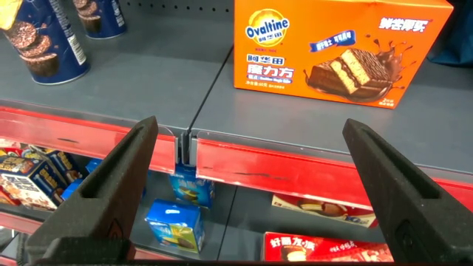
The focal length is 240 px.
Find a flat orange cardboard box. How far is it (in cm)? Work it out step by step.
Position in the image: (340, 49)
Edges: (234, 54), (426, 54)
Apparent size = 426 − 234 = 192 px
True size ≈ 18.7 cm
Depth = focal length × true size / apparent size = 240 × 18.7 / 192 = 23.4 cm
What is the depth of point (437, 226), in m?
0.07
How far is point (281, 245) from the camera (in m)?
0.47
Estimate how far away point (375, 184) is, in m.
0.10
